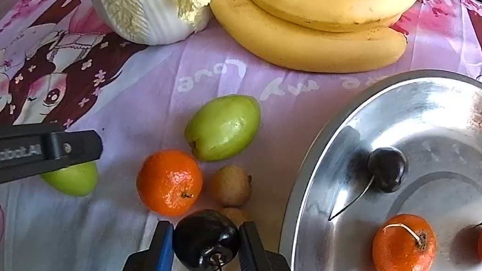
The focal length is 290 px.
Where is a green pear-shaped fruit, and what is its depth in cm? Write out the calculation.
Location: (227, 123)
Opposite edges: (188, 144), (260, 110)
Size in pixels = sqrt((260 - 188)**2 + (144 - 110)**2) = 80 px
Physical size ~ 4.9 cm
Distance from the camera = focal length * physical size / size in pixels = 290 * 4.9 / 80 = 17.8 cm
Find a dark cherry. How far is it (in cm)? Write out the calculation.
Location: (203, 234)
Opposite edges: (178, 258), (232, 222)
Size in pixels = sqrt((232 - 178)**2 + (258 - 222)**2) = 65 px
Physical size ~ 2.6 cm
Distance from the camera = focal length * physical size / size in pixels = 290 * 2.6 / 65 = 11.6 cm
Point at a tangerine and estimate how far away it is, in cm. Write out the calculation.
Location: (170, 177)
Opposite edges: (154, 211), (184, 152)
Size in pixels = sqrt((184 - 154)**2 + (211 - 152)**2) = 66 px
Physical size ~ 3.8 cm
Distance from the camera = focal length * physical size / size in pixels = 290 * 3.8 / 66 = 16.7 cm
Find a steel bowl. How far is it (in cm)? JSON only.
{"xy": [433, 127], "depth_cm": 14.9}
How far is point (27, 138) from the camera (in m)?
0.08
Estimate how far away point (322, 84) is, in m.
0.19
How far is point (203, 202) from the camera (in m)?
0.17
